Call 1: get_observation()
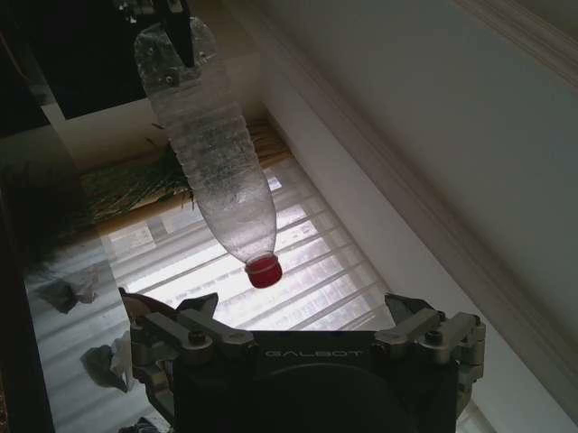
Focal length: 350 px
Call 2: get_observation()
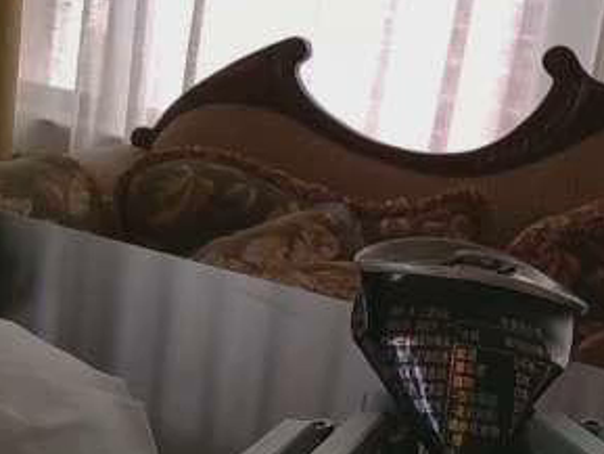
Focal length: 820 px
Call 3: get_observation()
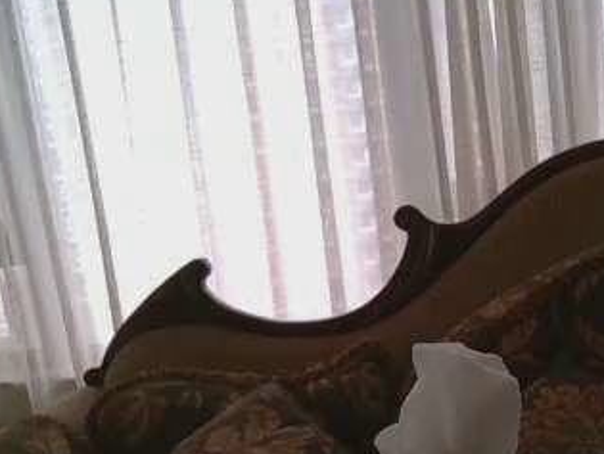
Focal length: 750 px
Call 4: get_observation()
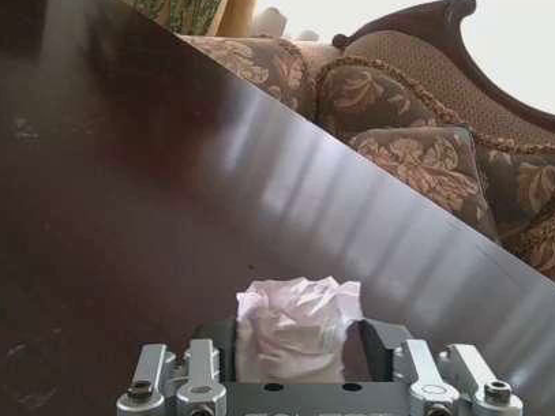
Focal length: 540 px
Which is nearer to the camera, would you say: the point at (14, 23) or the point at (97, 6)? point at (14, 23)
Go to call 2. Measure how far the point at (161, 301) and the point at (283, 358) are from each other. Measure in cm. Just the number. 7.9
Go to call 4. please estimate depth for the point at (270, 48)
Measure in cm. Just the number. 144.5
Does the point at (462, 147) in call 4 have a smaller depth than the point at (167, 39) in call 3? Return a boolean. True
